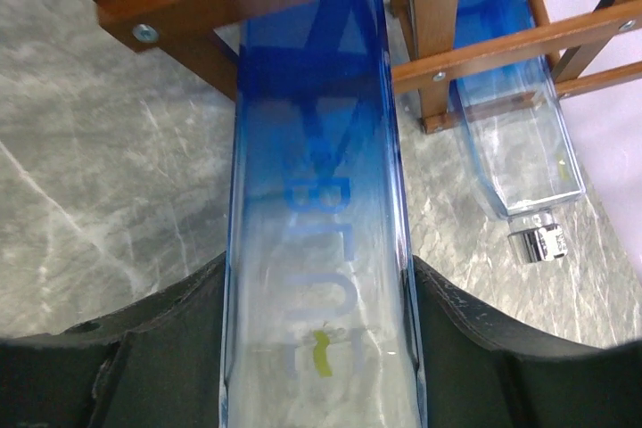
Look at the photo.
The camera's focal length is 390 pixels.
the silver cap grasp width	2.1cm
